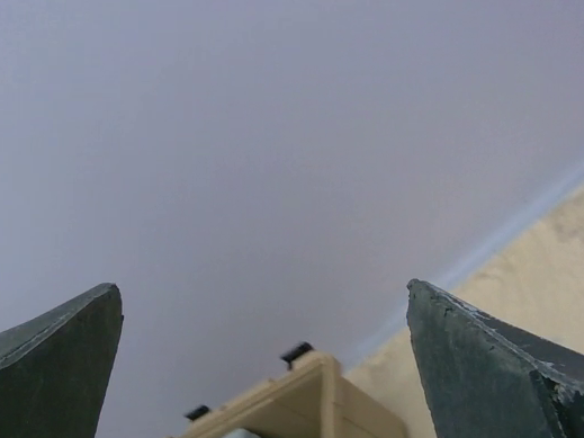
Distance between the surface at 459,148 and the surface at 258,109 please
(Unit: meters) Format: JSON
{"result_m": 0.283}

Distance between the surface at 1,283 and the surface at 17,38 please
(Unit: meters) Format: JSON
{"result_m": 0.366}

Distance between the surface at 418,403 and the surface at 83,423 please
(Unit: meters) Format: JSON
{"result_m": 0.648}

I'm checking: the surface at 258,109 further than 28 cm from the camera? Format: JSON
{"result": true}

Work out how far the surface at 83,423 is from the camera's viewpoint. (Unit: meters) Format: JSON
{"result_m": 0.113}

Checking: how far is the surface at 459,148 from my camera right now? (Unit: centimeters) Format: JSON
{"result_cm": 68.7}

